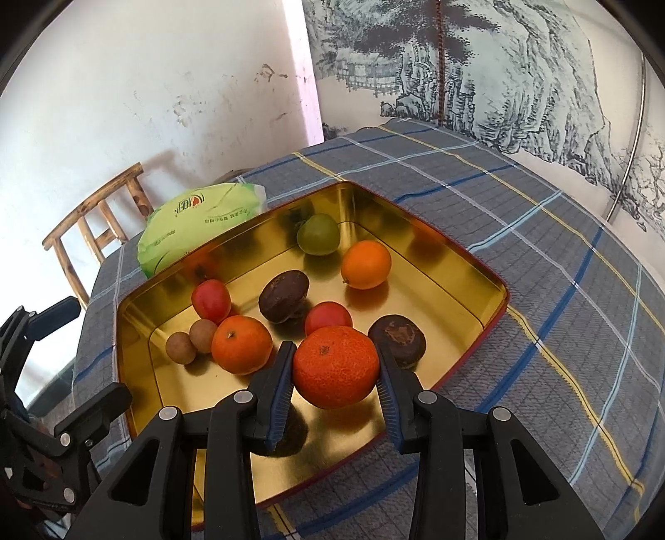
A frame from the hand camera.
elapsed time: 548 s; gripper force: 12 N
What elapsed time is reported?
The elapsed time is 548 s.
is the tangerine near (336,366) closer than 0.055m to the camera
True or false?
False.
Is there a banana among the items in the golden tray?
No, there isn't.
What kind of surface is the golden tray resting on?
A table with a plaid cloth
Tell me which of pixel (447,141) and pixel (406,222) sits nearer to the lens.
Pixel (406,222).
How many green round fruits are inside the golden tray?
One
